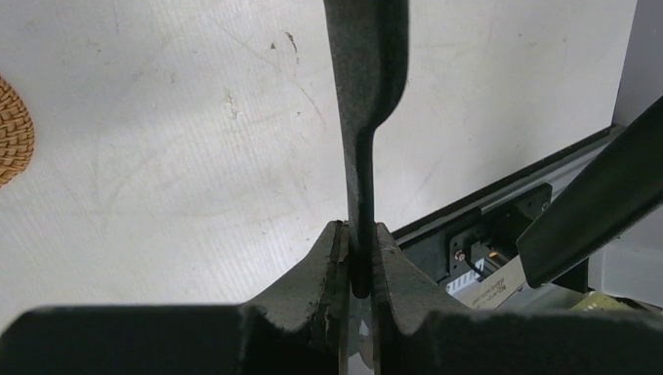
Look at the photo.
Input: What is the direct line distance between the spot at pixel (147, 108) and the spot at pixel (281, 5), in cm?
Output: I get 12.4 cm.
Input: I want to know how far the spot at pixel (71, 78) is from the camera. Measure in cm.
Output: The spot at pixel (71, 78) sits about 28.2 cm away.
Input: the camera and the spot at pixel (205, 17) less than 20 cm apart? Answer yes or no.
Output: No
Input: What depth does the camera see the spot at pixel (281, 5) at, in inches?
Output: Looks like 12.6 in.
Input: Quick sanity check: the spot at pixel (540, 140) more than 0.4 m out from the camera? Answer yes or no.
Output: Yes
